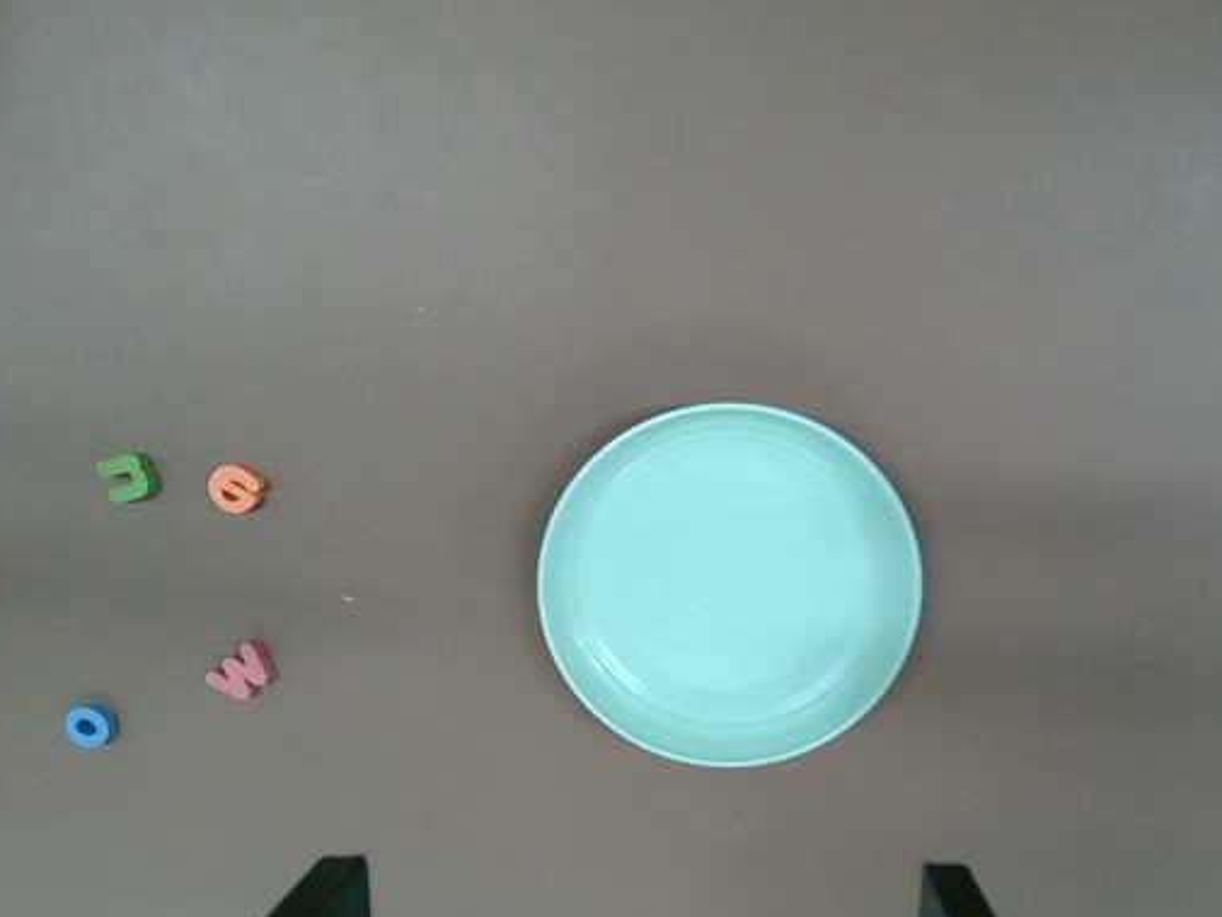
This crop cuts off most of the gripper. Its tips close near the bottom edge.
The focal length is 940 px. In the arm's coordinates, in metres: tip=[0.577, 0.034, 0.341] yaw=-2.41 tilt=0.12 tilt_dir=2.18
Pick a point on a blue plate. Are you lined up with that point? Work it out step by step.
Blue plate: pixel (734, 577)
Spot straight below the gripper: (697, 505)
Offset right in the image ≈ 0.019 m
Offset up in the image ≈ -0.040 m
Image right, in the arm's axes = (cos(yaw), sin(yaw)) = (cos(-2.41), sin(-2.41)) = (-0.744, -0.668)
Image up, in the arm's axes = (-sin(yaw), cos(yaw)) = (0.668, -0.744)
Move = offset right × image right + offset up × image up = 0.019 × (-0.744, -0.668) + (-0.040) × (0.668, -0.744) = (-0.041, 0.017) m
New position = tip + move = (0.577, 0.034) + (-0.041, 0.017) = (0.536, 0.051) m
Distance to move = √((-0.041)² + 0.017²) = 0.044 m
Lined up (within 0.02 m)? 0.044 ≥ 0.02, so no
